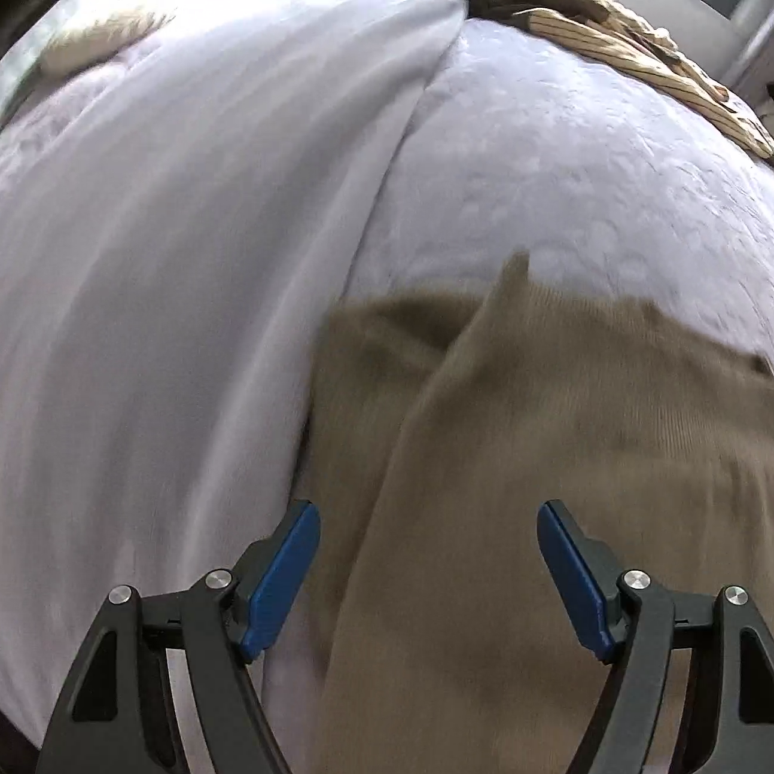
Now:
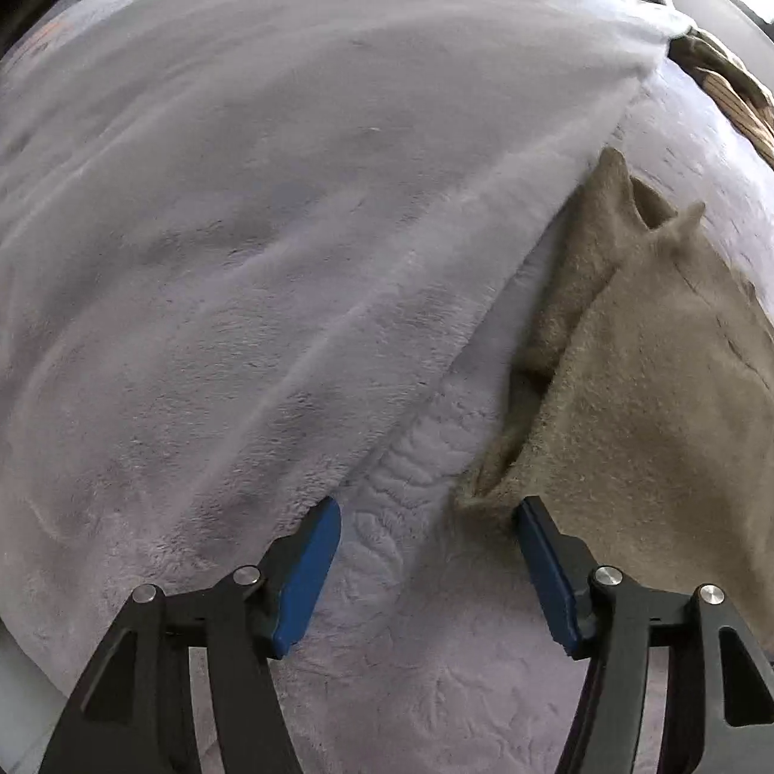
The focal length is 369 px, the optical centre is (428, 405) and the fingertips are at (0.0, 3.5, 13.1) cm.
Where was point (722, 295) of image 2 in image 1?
[588, 374]
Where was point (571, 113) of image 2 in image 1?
[301, 237]
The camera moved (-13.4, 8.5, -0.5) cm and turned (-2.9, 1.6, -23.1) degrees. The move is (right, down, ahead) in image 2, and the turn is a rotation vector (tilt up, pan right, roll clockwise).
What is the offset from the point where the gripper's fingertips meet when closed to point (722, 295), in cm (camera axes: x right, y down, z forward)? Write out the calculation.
In image 1: (588, 374)
Lens distortion: too large to triangulate
Depth ≈ 19.5 cm
Right of the camera ≈ 21.3 cm
Down from the camera ≈ -8.0 cm
From the fingertips = (right, down, depth) − fingertips = (21.3, -8.0, 19.5) − (0.0, 3.5, 13.1) = (21.3, -11.5, 6.4) cm
Between the fingers? no
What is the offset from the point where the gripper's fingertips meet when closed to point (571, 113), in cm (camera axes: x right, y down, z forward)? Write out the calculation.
In image 1: (301, 237)
Lens distortion: too large to triangulate
Depth ≈ 17.3 cm
Right of the camera ≈ 9.5 cm
Down from the camera ≈ -19.3 cm
From the fingertips = (right, down, depth) − fingertips = (9.5, -19.3, 17.3) − (0.0, 3.5, 13.1) = (9.5, -22.8, 4.2) cm
Between the fingers? no
